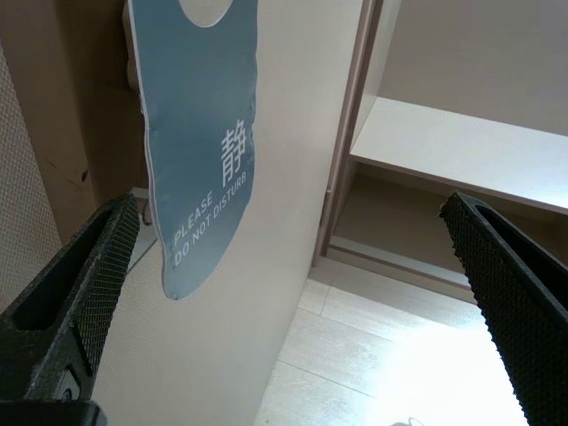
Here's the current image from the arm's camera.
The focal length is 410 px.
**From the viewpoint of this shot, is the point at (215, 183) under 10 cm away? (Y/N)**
N

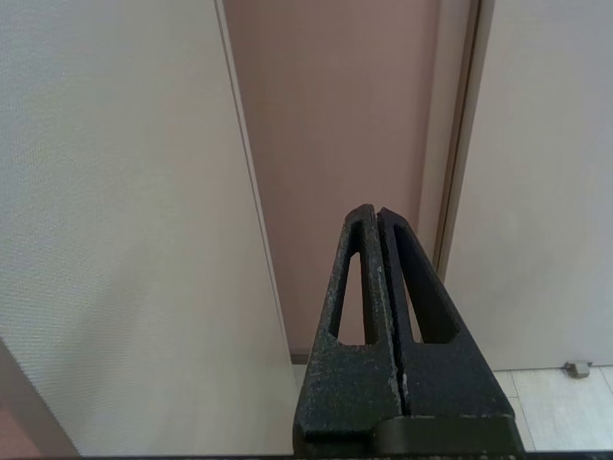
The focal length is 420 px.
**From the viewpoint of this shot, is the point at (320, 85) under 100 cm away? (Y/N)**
Y

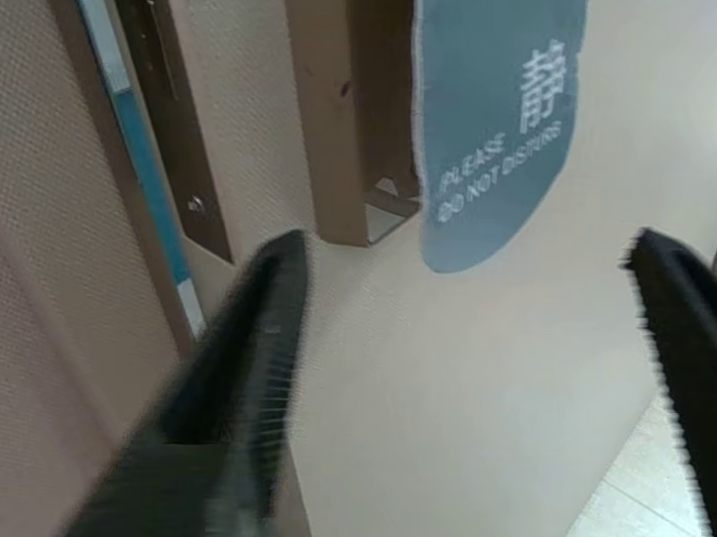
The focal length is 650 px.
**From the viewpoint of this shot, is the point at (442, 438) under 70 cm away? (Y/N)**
Y

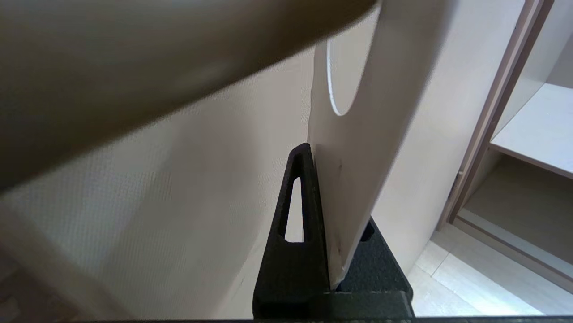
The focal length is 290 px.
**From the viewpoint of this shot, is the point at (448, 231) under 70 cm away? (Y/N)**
N

